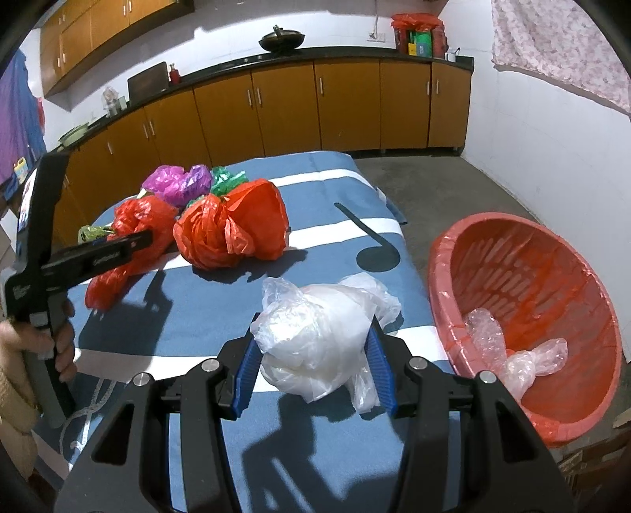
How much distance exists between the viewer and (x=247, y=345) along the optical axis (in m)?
0.086

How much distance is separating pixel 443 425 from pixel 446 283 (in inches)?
5.94

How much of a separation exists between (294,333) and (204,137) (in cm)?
166.6

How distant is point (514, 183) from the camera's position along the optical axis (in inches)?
44.61

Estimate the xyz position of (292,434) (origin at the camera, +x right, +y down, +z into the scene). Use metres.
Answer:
(-0.013, 0.103, 0.113)

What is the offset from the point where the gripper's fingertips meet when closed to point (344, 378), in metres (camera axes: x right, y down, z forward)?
(0.012, 0.020, -0.027)

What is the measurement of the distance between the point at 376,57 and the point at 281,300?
1.655 metres

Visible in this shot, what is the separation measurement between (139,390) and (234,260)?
0.539ft

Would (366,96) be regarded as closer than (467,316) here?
No

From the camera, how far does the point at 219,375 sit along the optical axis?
0.069 metres

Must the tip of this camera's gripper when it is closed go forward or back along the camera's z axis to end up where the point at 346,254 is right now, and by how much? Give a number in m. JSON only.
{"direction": "forward", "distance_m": 0.087}

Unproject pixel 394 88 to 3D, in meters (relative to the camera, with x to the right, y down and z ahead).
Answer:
(0.522, -1.101, 1.254)

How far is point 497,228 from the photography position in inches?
9.78

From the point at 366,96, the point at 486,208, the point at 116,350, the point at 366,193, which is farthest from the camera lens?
the point at 366,96

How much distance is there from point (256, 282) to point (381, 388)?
0.508ft

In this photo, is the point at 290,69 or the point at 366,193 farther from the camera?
the point at 290,69

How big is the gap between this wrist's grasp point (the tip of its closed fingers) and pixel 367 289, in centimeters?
3.3

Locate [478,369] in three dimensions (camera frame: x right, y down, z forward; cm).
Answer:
(10.6, 7.3, 11.9)

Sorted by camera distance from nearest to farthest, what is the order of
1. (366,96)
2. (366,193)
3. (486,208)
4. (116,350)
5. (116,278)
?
1. (116,350)
2. (116,278)
3. (366,193)
4. (486,208)
5. (366,96)

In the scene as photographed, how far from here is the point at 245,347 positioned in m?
0.085

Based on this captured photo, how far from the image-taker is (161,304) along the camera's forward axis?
0.643ft

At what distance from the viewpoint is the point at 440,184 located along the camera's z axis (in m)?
1.302

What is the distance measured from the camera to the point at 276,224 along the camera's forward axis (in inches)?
7.84

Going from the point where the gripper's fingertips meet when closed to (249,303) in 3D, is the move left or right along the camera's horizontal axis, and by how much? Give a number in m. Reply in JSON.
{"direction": "left", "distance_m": 0.054}

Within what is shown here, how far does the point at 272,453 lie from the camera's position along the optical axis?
0.105 metres

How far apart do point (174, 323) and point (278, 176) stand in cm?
25.5

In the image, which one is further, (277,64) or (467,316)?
(277,64)
